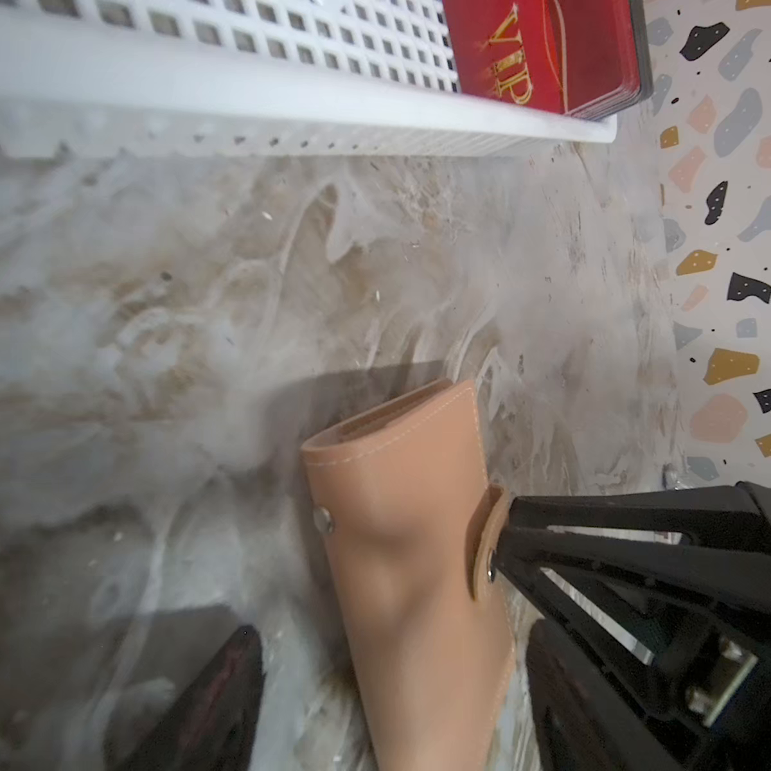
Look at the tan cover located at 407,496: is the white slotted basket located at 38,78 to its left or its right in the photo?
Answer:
left
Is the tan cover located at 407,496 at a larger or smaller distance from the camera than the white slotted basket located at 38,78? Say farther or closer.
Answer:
farther
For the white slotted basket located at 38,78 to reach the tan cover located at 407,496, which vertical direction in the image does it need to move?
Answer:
down
